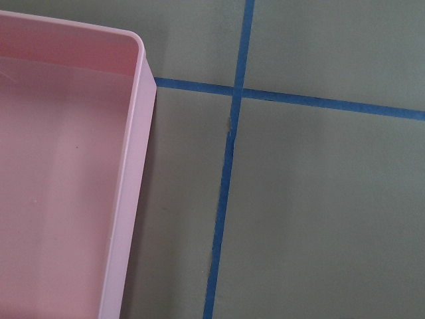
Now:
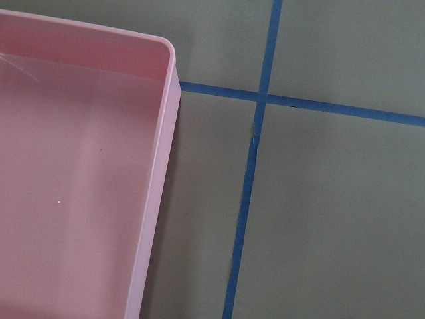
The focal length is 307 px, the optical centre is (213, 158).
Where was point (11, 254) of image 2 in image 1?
out of view
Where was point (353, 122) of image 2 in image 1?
[328, 114]
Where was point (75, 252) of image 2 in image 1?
[53, 251]
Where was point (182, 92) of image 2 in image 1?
[158, 87]
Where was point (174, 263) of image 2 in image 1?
[154, 259]
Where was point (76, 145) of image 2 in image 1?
[51, 143]
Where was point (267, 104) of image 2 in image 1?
[242, 98]
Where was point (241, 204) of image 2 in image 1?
[219, 198]
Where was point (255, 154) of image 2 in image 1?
[232, 148]
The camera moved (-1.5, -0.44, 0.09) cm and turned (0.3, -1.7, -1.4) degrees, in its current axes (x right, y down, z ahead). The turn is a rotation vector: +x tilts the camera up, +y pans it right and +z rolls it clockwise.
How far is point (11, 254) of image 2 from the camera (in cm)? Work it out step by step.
Same point in image 1: out of view, so can't triangulate
Depth by eye ~ 34.6 cm
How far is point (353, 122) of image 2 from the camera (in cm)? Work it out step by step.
Same point in image 1: (328, 114)
Lens distortion: small
With the camera's turn undone = (328, 114) rotated by (-0.3, 1.7, 1.4) degrees = (339, 118)
Disparity in x = 339 - 353 = -14 px
Pixels from centre = 339 - 213 = 126 px
Depth = (focal length * move right - pixels from centre * move ahead) / disparity = (307 * (-1.5) - 126 * 0.09) / (-14) = (-460.5 - 11.34) / (-14) = -471.84 / (-14) = 33.7 cm
